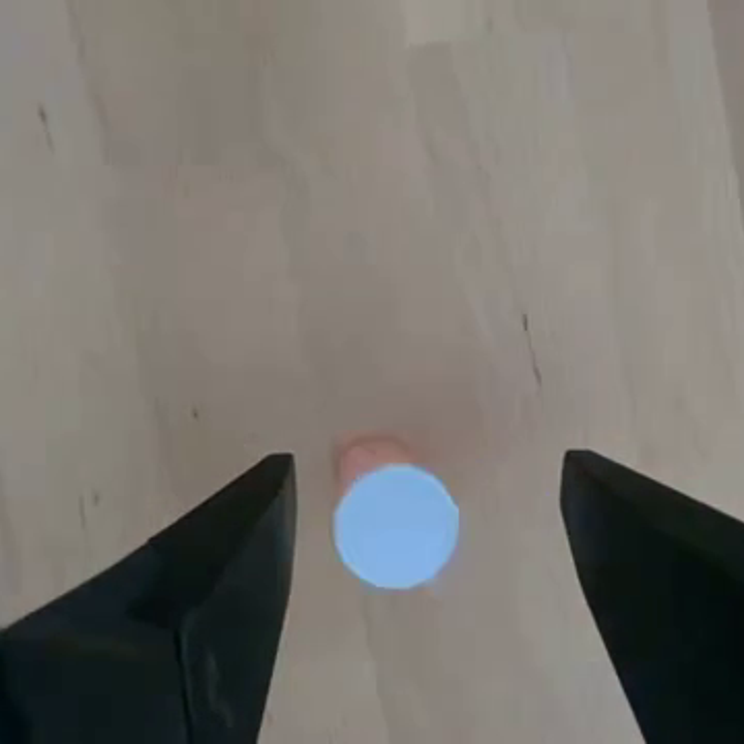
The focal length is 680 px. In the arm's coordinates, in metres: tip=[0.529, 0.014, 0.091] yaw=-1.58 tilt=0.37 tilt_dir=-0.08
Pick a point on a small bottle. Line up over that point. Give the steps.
Small bottle: pixel (397, 513)
Going straight down, the gripper lands at: (403, 435)
Gap right in the image ≈ -0.005 m
Gap up in the image ≈ -0.011 m
Image right, in the arm's axes = (cos(yaw), sin(yaw)) = (cos(-1.58), sin(-1.58)) = (-0.009, -1.000)
Image up, in the arm's axes = (-sin(yaw), cos(yaw)) = (1.000, -0.009)
Move = gap right · image right + gap up · image up = -0.005 · (-0.009, -1.000) + (-0.011) · (1.000, -0.009) = (-0.011, 0.005) m
Goal = tip + move = (0.529, 0.014) + (-0.011, 0.005) = (0.518, 0.019) m
Length of the move = √((-0.011)² + 0.005²) = 0.012 m
Lined up already (within 0.02 m)? 0.012 < 0.02, so yes
